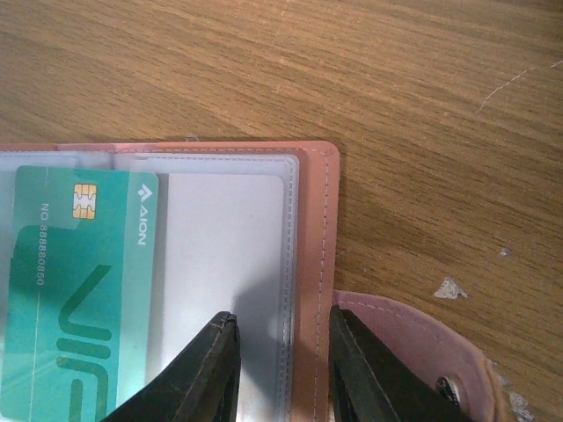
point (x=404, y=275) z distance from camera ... 93 mm
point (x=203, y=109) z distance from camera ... 109 mm
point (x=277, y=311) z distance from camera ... 97 mm
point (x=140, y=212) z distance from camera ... 105 mm
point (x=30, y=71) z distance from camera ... 130 mm
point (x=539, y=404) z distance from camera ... 85 mm
